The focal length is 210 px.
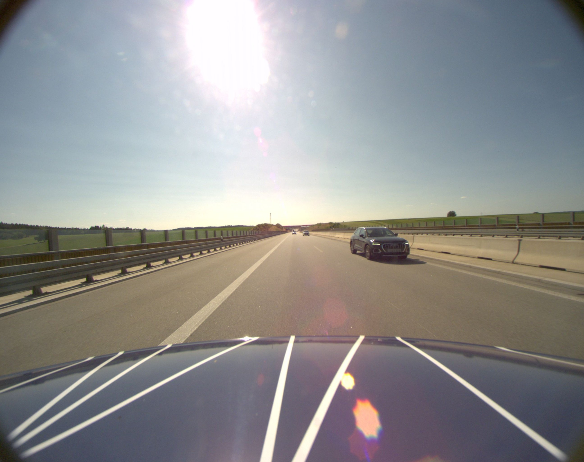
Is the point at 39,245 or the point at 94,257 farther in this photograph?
the point at 94,257

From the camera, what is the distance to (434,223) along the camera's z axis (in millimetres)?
32370

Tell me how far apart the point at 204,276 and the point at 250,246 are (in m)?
15.5

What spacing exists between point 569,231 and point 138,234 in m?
29.5

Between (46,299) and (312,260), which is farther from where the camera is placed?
(312,260)

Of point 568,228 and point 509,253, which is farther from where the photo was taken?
point 568,228

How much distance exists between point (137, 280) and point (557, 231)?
28.3 m

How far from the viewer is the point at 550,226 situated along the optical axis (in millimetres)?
17725

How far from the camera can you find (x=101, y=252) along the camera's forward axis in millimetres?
8162

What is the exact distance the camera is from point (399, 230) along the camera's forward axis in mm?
41012

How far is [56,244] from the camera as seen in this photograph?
6.82 m

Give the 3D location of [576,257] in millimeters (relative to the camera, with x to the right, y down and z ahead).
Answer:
(7530, 651, 5458)

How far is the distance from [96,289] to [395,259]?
11.9 meters

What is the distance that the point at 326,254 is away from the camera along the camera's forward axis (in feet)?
45.1

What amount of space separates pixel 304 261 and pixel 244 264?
3.18 meters

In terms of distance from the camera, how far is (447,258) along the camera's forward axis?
367 inches

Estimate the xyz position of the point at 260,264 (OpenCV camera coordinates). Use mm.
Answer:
(-1674, 1579, 10399)

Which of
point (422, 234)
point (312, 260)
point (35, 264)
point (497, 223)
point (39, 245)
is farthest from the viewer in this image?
point (422, 234)

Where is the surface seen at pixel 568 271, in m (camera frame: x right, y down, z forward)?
(7.39, 1.02, 5.51)

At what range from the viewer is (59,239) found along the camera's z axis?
6.92 meters

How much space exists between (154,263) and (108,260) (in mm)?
3986

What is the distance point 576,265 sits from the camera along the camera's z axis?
5446 millimetres

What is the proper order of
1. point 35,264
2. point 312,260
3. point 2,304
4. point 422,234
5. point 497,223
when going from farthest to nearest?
point 422,234 > point 497,223 > point 312,260 > point 35,264 > point 2,304
